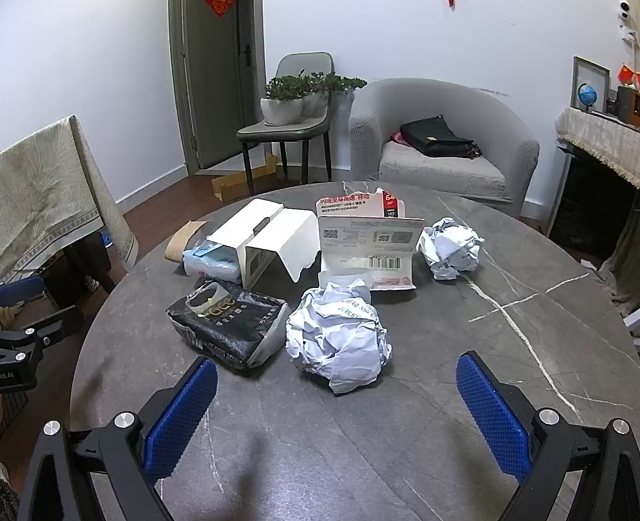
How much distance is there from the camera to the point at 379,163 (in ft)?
3.319

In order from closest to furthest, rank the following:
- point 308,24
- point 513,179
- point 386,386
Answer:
1. point 386,386
2. point 513,179
3. point 308,24

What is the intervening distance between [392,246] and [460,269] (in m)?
0.062

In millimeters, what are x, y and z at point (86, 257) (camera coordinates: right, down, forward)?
(-656, -14, 646)

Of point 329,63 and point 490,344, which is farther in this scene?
point 329,63

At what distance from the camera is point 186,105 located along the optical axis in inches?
79.62

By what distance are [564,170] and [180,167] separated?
261.3 cm

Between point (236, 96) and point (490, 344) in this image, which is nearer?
point (490, 344)

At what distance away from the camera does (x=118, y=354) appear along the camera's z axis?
0.181 meters

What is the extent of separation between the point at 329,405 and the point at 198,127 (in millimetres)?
2577

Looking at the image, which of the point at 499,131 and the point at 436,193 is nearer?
the point at 436,193

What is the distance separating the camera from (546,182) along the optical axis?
125.8 cm

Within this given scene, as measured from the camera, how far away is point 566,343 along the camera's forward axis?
0.524 feet

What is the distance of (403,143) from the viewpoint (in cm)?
123.8

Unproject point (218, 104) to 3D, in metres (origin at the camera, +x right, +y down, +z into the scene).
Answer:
(-0.915, -1.384, 2.285)

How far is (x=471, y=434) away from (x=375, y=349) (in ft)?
0.242

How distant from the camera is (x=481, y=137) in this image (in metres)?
1.075

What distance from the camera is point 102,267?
0.703 metres

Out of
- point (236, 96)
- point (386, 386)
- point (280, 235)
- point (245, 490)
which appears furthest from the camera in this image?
point (236, 96)

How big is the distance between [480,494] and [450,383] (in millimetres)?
72

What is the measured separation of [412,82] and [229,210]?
1315 mm

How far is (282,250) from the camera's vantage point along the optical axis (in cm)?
19.6

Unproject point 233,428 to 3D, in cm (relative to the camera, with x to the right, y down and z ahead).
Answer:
(-4.8, 9.1, 14.0)
